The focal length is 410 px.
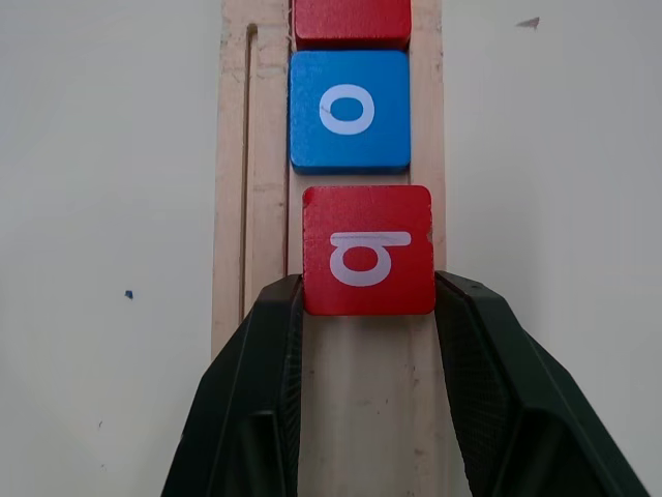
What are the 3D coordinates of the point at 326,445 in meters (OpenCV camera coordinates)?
(0.000, 0.050, 0.102)

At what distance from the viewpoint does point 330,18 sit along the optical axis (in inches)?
4.10

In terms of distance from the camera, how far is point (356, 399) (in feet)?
0.339

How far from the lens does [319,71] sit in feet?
0.338

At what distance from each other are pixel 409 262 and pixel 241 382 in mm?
47

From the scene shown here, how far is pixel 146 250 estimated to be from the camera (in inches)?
4.93

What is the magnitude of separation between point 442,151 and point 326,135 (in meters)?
0.032

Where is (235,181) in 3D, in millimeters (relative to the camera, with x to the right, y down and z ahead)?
(-24, -17, 107)

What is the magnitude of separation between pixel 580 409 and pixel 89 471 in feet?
0.429

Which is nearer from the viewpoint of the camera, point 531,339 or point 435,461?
point 531,339

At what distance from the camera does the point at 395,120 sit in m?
0.103

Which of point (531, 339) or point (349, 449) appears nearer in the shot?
point (531, 339)

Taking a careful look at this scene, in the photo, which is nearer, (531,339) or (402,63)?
(531,339)

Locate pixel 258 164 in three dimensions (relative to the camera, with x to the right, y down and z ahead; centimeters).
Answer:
(-1.8, -2.2, 10.8)

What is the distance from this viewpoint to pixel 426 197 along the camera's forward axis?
0.311 feet

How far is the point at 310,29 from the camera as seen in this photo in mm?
104

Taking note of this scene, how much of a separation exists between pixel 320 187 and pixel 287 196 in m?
0.015

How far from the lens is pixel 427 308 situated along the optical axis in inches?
3.59

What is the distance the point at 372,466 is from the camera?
101 millimetres
